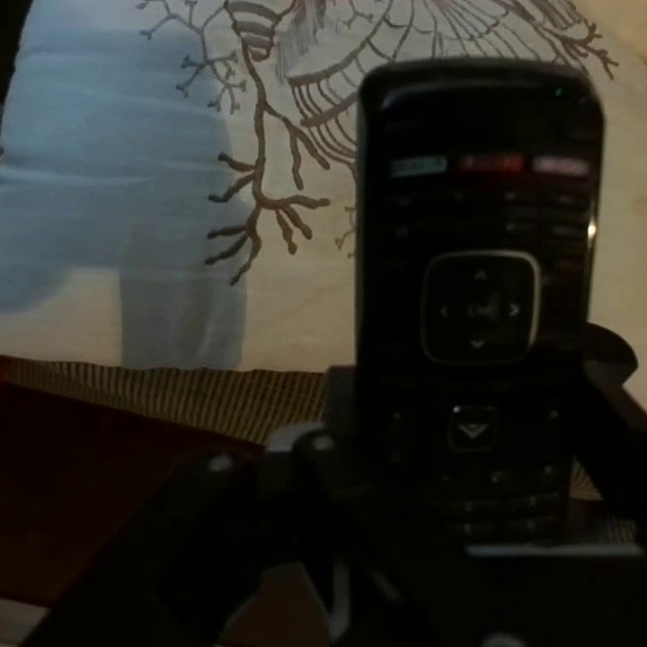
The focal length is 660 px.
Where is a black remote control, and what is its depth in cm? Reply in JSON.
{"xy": [481, 127], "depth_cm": 13.8}
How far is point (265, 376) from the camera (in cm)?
41.2
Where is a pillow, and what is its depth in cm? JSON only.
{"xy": [157, 254], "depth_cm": 31.1}
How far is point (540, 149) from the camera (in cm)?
14.1
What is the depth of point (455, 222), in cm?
14.3
